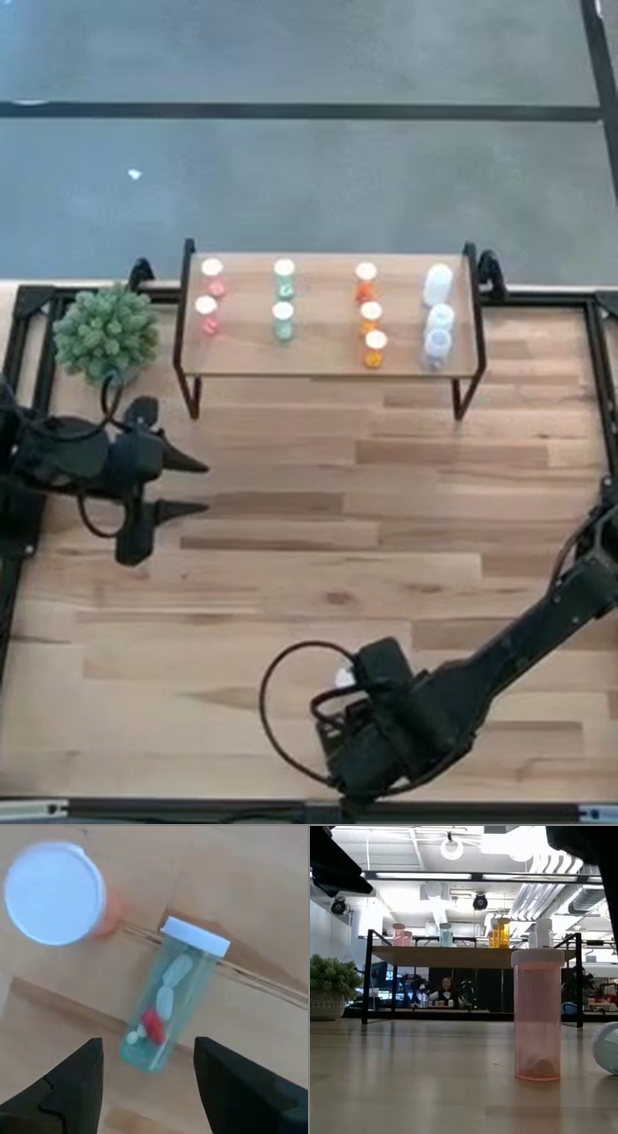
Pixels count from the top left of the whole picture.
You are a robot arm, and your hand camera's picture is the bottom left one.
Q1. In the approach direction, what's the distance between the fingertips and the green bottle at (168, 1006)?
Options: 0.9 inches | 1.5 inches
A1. 1.5 inches

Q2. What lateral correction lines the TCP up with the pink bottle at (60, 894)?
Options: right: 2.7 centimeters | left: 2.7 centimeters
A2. left: 2.7 centimeters

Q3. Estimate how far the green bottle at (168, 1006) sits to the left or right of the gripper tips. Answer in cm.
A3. Right: 1.0 centimeters

